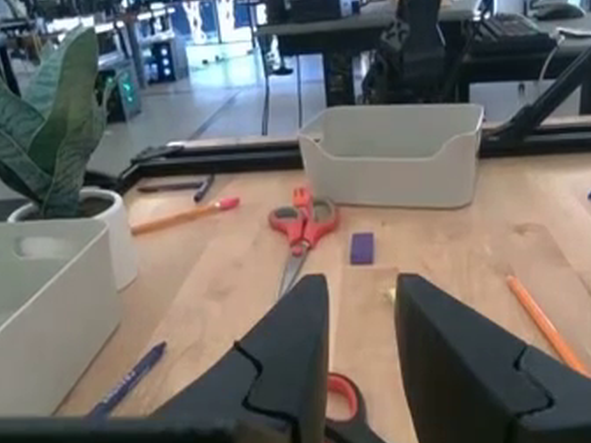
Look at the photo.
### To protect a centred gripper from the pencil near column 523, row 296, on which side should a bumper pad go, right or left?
right

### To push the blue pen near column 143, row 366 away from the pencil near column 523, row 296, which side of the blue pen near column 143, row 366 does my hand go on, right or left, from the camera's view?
right

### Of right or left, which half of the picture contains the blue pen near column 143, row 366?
left

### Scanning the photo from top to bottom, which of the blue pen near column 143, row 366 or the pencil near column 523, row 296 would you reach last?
the blue pen

